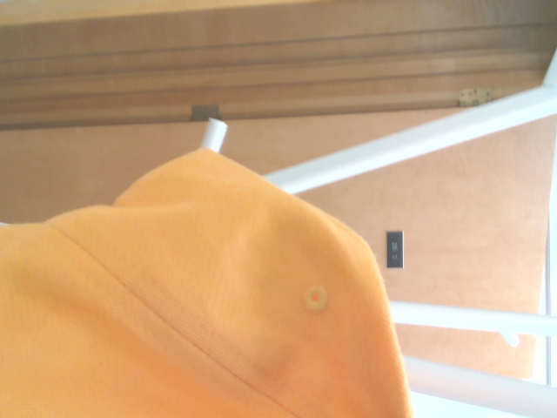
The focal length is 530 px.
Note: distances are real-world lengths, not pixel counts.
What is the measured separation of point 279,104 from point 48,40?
669 millimetres

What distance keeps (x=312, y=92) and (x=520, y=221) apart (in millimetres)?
634

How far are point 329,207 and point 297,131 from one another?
0.775ft

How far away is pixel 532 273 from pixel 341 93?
681 millimetres

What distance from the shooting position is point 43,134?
1.43m

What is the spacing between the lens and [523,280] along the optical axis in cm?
139.4

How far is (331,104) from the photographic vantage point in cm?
137.1

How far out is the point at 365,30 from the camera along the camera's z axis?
1357mm

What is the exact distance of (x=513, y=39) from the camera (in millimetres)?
1301

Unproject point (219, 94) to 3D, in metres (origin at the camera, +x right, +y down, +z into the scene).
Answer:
(-0.160, -0.294, 1.412)

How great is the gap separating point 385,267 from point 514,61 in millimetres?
615

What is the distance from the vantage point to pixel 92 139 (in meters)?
1.42

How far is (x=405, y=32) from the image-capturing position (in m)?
1.34

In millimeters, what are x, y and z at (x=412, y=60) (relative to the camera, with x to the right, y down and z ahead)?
(336, -364, 1341)

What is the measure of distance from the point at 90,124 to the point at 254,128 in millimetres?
452

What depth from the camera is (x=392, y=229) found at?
4.724 feet

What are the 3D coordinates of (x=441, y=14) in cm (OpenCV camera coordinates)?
(40.2, -47.3, 132.4)

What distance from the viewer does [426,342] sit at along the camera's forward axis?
1.41m
